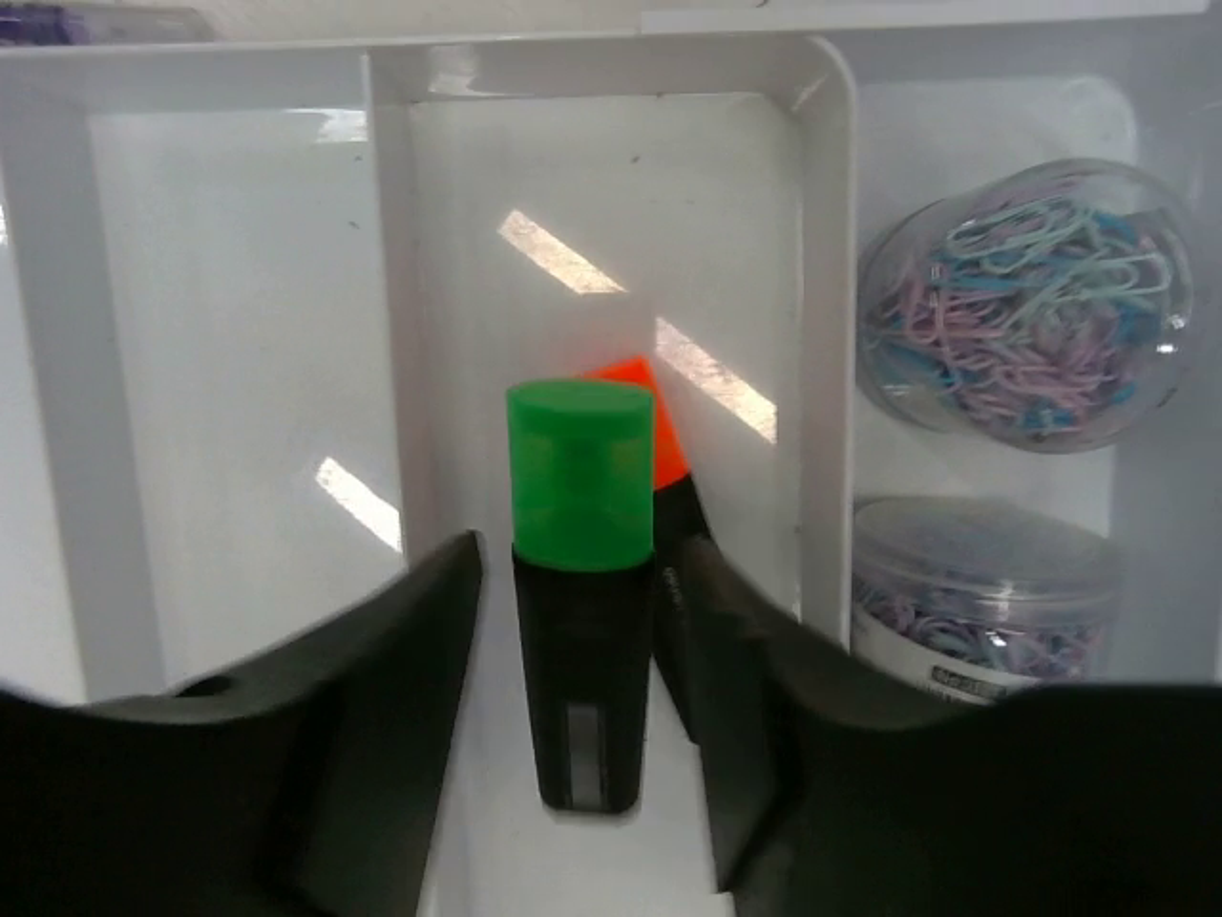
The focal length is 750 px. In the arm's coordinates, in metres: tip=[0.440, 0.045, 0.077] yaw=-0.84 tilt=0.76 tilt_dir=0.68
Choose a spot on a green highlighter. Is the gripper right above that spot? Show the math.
Green highlighter: pixel (579, 430)
Where the gripper would land: (580, 553)
Offset right in the image ~ 0.000 m
Offset up in the image ~ 0.025 m
Image right, in the arm's axes = (cos(yaw), sin(yaw)) = (cos(-0.84), sin(-0.84)) = (0.667, -0.745)
Image up, in the arm's axes = (-sin(yaw), cos(yaw)) = (0.745, 0.667)
Move = offset right * image right + offset up * image up = 0.000 * (0.667, -0.745) + 0.025 * (0.745, 0.667) = (0.019, 0.017) m
New position = tip + move = (0.440, 0.045) + (0.019, 0.017) = (0.459, 0.062) m
Length of the move = sqrt(0.019**2 + 0.017**2) = 0.025 m
Lined up (within 0.02 m)? 0.025 >= 0.02, so no
